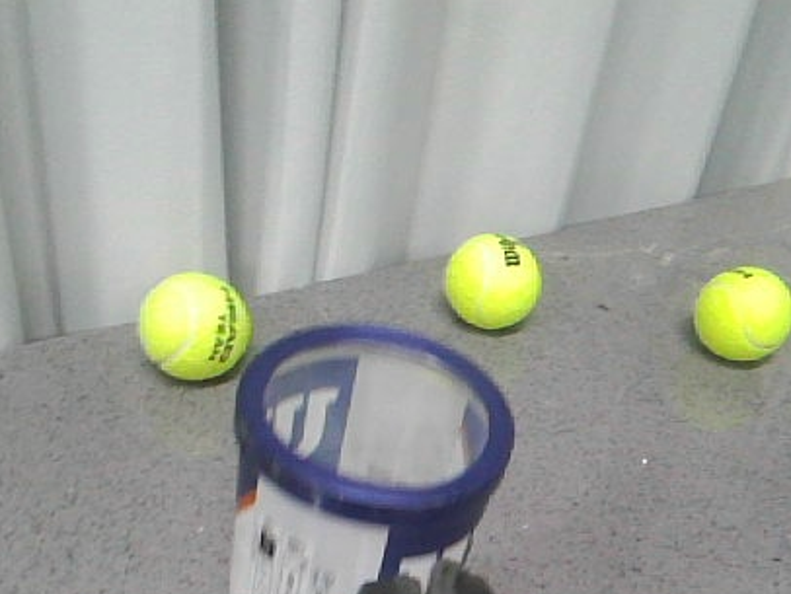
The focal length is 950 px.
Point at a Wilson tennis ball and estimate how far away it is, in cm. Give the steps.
Position in the image: (193, 318)
Edge pixels: (139, 327), (252, 327)
Size in pixels = 252 − 139 = 113 px
Physical size ≈ 6.6 cm
Depth = focal length × physical size / size in pixels = 950 × 6.6 / 113 = 55.5 cm
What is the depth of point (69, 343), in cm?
61.5
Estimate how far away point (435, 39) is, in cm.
65.5
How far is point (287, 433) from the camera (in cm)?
29.7
